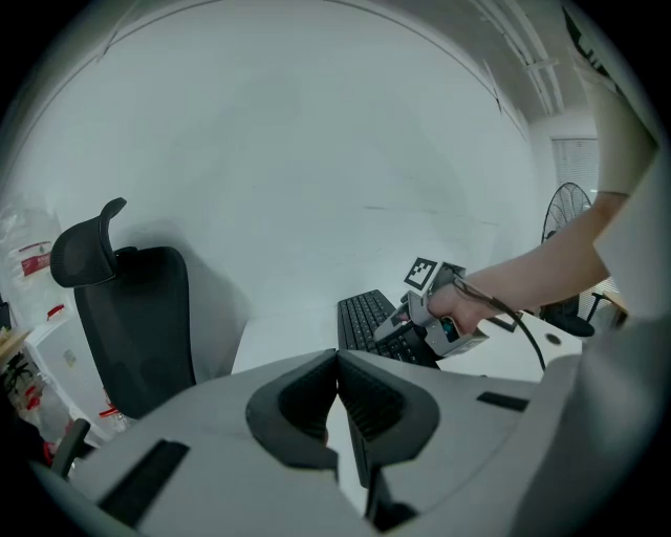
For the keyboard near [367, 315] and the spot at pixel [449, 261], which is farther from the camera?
spot at pixel [449, 261]
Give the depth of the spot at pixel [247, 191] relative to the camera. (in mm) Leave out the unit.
349
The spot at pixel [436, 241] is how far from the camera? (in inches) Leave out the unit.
22.7
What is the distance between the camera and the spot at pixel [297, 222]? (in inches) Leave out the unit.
16.1
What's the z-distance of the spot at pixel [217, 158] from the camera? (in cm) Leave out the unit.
29.8
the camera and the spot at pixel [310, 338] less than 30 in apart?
yes
